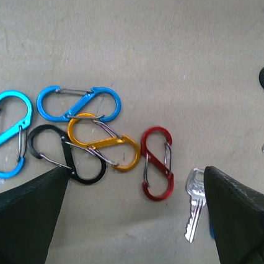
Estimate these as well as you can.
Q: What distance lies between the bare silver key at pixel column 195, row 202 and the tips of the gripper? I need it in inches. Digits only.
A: 2.3
